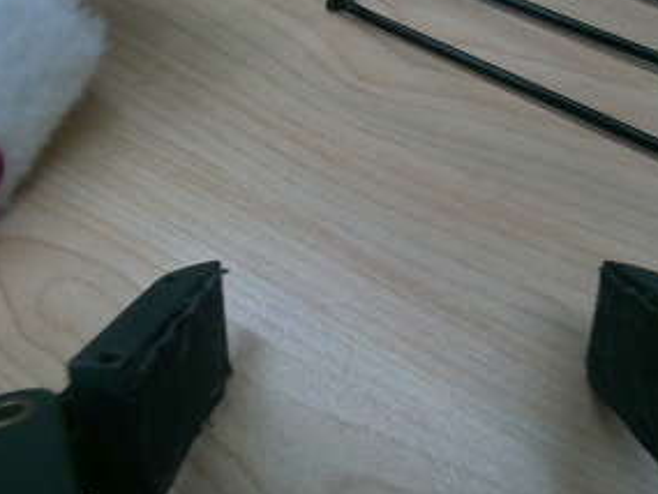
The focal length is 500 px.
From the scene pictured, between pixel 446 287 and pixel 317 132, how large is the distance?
0.056m

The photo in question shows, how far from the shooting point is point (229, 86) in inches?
5.82

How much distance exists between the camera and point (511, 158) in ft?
0.419

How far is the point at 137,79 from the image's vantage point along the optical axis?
0.152 metres

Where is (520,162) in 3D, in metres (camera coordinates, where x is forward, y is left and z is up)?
(0.127, -0.050, 0.022)

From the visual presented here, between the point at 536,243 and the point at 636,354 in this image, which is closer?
the point at 636,354

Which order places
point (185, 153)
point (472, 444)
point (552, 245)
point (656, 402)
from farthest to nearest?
1. point (185, 153)
2. point (552, 245)
3. point (472, 444)
4. point (656, 402)

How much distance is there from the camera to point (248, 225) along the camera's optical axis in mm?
123

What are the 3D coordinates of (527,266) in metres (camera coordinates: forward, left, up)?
(0.112, -0.046, -0.005)

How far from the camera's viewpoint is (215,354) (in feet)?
0.280

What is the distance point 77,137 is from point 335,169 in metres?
0.072

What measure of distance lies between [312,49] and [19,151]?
0.273 ft

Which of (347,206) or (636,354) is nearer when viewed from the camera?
(636,354)

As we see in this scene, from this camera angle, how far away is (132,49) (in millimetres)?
159

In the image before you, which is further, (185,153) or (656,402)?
(185,153)

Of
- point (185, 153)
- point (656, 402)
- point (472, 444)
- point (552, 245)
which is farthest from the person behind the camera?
point (185, 153)

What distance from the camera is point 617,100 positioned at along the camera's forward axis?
0.136 meters

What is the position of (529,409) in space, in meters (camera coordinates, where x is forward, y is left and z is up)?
(0.096, -0.040, -0.032)

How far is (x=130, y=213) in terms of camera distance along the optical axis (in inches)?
5.01

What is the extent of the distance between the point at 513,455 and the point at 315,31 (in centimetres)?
13.2

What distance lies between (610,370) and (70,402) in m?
0.081

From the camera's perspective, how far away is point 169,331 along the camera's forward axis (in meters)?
0.070
